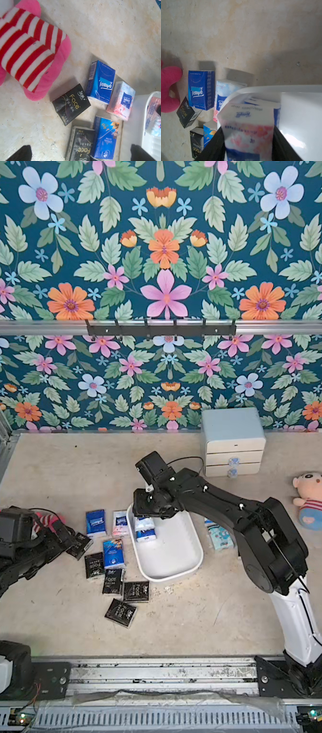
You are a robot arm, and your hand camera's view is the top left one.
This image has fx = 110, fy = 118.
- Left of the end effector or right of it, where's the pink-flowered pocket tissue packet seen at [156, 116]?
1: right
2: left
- 1: right
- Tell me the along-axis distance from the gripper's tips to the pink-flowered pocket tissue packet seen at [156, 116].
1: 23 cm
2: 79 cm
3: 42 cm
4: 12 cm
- 4: 12 cm
